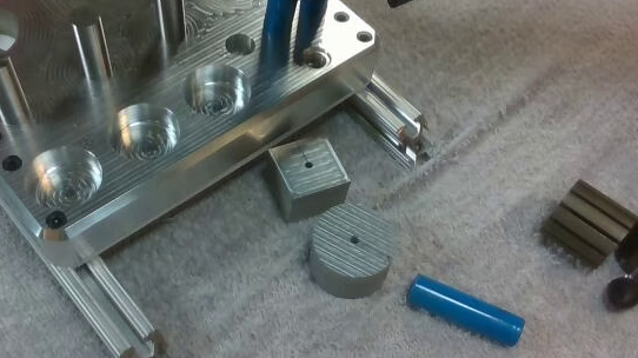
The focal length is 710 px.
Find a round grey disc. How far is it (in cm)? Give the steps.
Location: (351, 249)
Endpoints: (335, 296), (364, 209)
Apparent size = √((364 - 335)² + (296 - 209)²) = 92 px
Physical size ≈ 5.2 cm
Distance = focal length · physical size / apparent size = 710 · 5.2 / 92 = 40.1 cm
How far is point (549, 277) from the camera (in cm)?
42.4
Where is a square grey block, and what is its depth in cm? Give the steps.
Location: (306, 177)
Endpoints: (272, 191), (341, 162)
Apparent size = √((341 - 272)² + (191 - 162)²) = 75 px
Physical size ≈ 4.5 cm
Distance = focal length · physical size / apparent size = 710 · 4.5 / 75 = 42.6 cm
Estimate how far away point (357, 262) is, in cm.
39.2
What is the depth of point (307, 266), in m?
0.417
